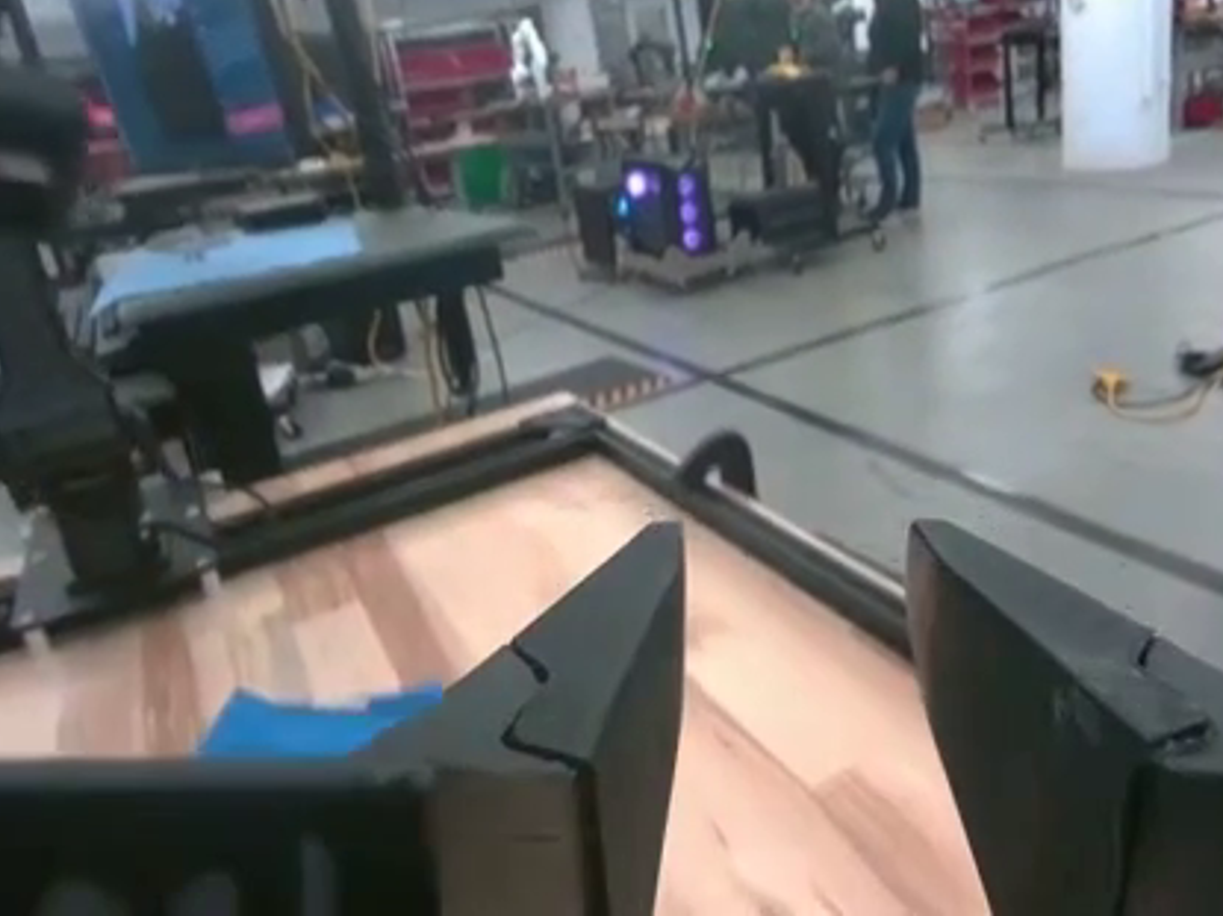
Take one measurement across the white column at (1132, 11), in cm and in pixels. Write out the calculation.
Actual size ≈ 60.2 cm
Opposite edges: (1062, 13), (1171, 11)
Size in the image = √((1171 - 1062)² + (13 - 11)²) = 109 px
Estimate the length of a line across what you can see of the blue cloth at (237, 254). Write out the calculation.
Actual size ≈ 30.0 cm
Opposite edges: (105, 283), (355, 229)
Size in the image = √((355 - 105)² + (283 - 229)²) = 256 px
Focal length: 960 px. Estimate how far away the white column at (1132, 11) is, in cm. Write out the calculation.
Depth = focal length · actual size / size in the image = 960 · 60.2 / 109 = 530.2 cm
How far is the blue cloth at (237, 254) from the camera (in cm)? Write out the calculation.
Depth = focal length · actual size / size in the image = 960 · 30.0 / 256 = 112.5 cm
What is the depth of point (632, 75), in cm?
590.3
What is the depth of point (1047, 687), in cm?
7.1
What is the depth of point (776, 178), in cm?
547.5
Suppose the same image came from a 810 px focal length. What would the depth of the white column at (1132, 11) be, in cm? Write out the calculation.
Depth = focal length · actual size / size in the image = 810 · 60.2 / 109 = 447.4 cm
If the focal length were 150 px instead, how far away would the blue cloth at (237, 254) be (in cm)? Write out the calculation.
Depth = focal length · actual size / size in the image = 150 · 30.0 / 256 = 17.6 cm
